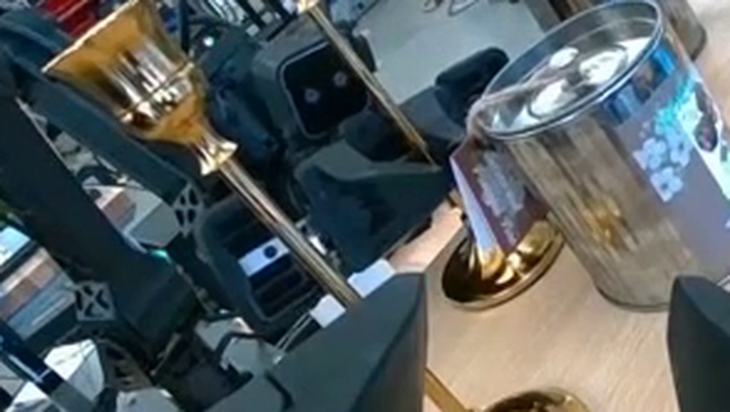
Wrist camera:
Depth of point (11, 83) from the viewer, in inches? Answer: 23.1 in or so.
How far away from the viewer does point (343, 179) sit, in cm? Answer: That's 39.3 cm.
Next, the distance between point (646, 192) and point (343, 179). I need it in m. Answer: Approximately 0.171 m.
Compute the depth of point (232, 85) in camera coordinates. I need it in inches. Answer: It's roughly 18.3 in from the lens.
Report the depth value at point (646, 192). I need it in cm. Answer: About 25.5 cm.
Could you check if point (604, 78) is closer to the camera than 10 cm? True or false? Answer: False.
